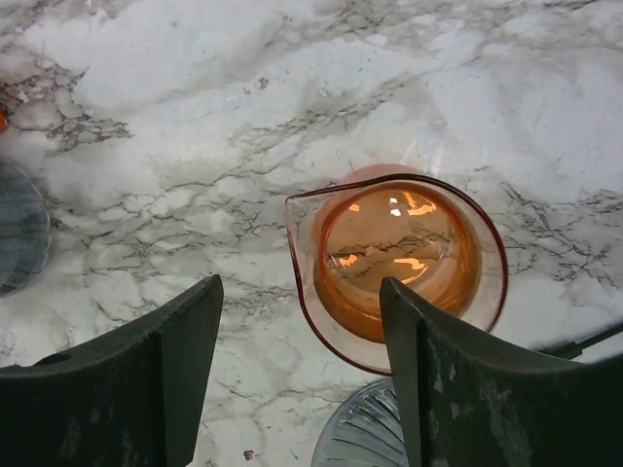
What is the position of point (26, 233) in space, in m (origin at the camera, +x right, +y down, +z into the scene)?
(-0.202, -0.002, 0.264)

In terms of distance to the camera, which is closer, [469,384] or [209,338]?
[469,384]

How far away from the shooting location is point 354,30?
0.796ft

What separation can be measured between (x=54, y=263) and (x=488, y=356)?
32.7 cm

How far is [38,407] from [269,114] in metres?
0.231

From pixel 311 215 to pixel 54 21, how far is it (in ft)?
0.759

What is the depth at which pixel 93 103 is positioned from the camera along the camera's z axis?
0.275m

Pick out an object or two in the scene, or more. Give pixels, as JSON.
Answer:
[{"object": "orange glass jug", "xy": [399, 258]}]

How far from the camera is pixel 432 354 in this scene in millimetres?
83

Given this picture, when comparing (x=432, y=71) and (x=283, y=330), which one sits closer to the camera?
(x=432, y=71)

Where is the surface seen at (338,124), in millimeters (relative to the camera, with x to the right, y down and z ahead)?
(16, -74, 252)

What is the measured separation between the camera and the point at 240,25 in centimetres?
25.3

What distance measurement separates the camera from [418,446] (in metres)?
0.096

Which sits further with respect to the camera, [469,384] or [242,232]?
[242,232]

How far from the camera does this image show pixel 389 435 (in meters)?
0.276

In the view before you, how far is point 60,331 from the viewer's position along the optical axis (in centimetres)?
30.5

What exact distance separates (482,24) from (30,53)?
314mm

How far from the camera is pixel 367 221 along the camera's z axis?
0.845 feet
